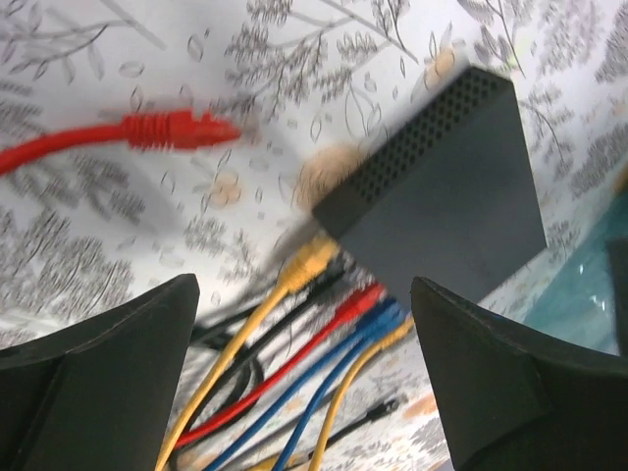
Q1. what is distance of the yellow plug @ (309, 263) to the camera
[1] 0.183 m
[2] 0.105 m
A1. 1

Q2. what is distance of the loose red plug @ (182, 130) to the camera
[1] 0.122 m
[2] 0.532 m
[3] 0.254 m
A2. 1

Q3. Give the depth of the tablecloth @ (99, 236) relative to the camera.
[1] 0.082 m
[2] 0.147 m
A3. 2

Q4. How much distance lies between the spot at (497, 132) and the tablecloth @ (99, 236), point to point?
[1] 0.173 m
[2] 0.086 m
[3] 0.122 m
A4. 1

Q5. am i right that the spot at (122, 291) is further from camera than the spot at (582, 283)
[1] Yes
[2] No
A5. 2

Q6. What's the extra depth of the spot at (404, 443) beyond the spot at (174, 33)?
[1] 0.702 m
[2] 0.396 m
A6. 2

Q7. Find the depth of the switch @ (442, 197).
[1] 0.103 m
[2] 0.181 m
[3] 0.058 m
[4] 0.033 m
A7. 2

